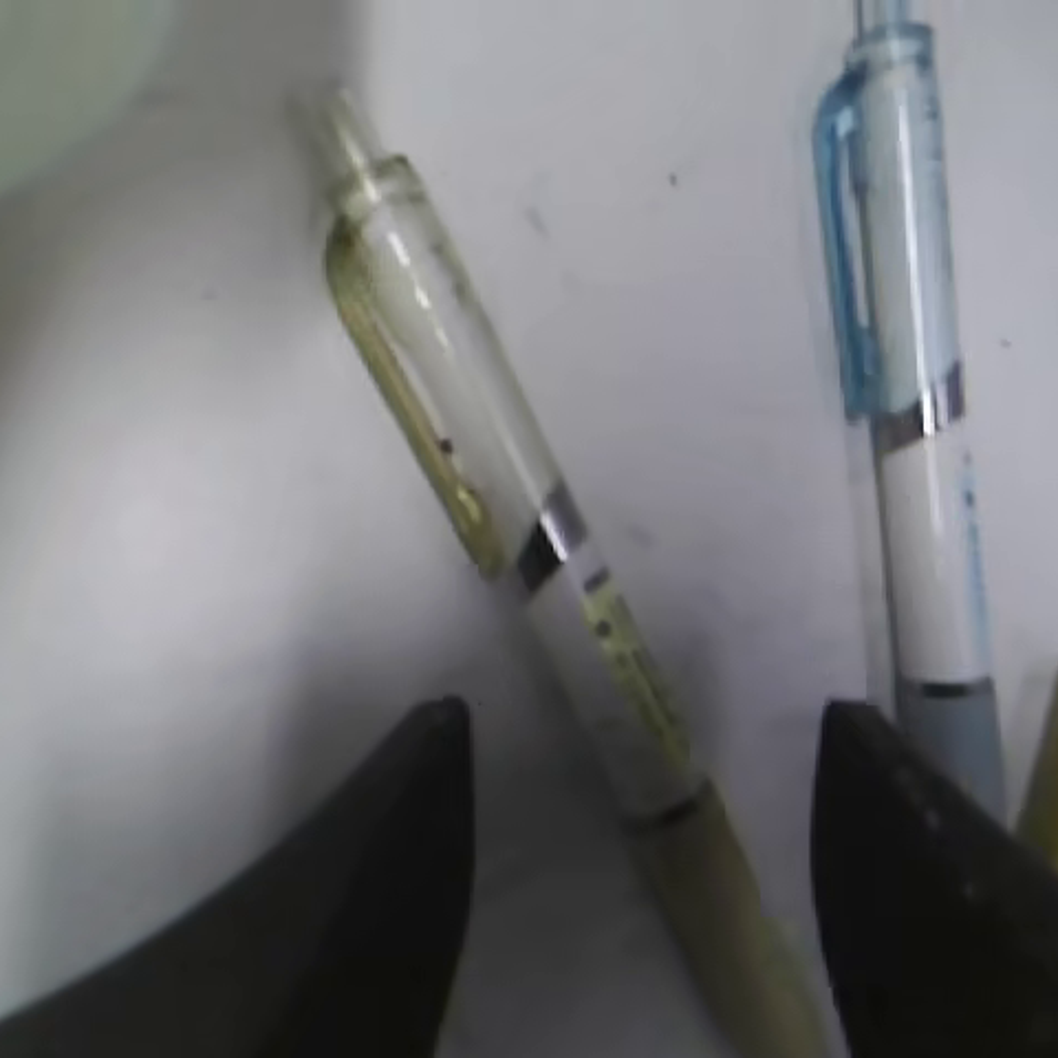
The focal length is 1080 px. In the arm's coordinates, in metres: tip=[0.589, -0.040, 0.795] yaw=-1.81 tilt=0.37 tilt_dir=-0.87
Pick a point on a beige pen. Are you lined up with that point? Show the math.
Beige pen: at (556, 598)
Going straight down, the gripper lands at: (607, 753)
Offset right in the image ≈ -0.007 m
Offset up in the image ≈ 0.020 m
Image right, in the arm's axes = (cos(yaw), sin(yaw)) = (cos(-1.81), sin(-1.81)) = (-0.237, -0.972)
Image up, in the arm's axes = (-sin(yaw), cos(yaw)) = (0.972, -0.237)
Move = offset right · image right + offset up · image up = -0.007 · (-0.237, -0.972) + 0.020 · (0.972, -0.237) = (0.021, 0.002) m
New position = tip + move = (0.589, -0.040) + (0.021, 0.002) = (0.610, -0.038) m
Length of the move = √(0.021² + 0.002²) = 0.021 m
Lined up (within 0.02 m)? 0.021 ≥ 0.02, so no
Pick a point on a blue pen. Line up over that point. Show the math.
Blue pen: at (911, 472)
Going straight down, the gripper lands at: (607, 753)
Offset right in the image ≈ 0.043 m
Offset up in the image ≈ 0.036 m
Image right, in the arm's axes = (cos(yaw), sin(yaw)) = (cos(-1.81), sin(-1.81)) = (-0.237, -0.972)
Image up, in the arm's axes = (-sin(yaw), cos(yaw)) = (0.972, -0.237)
Move = offset right · image right + offset up · image up = 0.043 · (-0.237, -0.972) + 0.036 · (0.972, -0.237) = (0.025, -0.050) m
New position = tip + move = (0.589, -0.040) + (0.025, -0.050) = (0.614, -0.090) m
Length of the move = √(0.025² + (-0.050)²) = 0.056 m
Lined up before moving (within 0.02 m)? 0.056 ≥ 0.02, so no
